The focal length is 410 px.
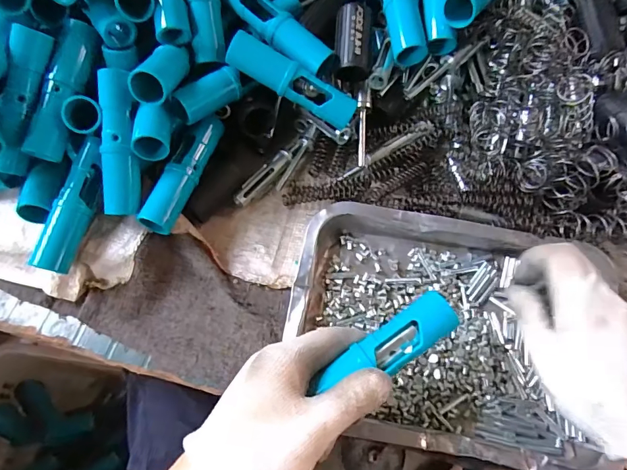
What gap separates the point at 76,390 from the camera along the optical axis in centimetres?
79.0

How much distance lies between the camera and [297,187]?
1.351 ft

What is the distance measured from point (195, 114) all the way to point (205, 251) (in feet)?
0.400

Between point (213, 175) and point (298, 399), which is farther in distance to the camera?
point (213, 175)

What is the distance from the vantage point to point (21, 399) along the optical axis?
690mm

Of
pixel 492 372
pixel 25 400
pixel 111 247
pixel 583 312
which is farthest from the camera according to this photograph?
pixel 25 400

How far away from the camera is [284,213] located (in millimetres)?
409

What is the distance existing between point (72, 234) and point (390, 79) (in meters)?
0.324

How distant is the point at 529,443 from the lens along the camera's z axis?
0.305 metres

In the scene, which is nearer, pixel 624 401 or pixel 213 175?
pixel 624 401

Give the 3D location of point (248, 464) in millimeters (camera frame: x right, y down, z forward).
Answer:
(-33, 118, 211)

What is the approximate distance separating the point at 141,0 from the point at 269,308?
0.280 meters

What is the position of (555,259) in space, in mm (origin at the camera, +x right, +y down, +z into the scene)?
(162, 16, 275)

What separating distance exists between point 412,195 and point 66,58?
331 mm

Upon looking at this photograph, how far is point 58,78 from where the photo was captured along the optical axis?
0.343 meters

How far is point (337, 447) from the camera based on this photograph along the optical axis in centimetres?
81.8

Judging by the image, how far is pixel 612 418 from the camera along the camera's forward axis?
0.243 meters

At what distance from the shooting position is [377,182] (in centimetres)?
40.2

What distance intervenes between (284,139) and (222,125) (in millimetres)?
73

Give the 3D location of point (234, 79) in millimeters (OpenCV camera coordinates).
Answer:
(-71, -139, 367)

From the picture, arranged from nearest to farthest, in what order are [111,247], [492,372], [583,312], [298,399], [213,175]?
[298,399], [583,312], [492,372], [111,247], [213,175]

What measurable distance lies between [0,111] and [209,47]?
0.177 m
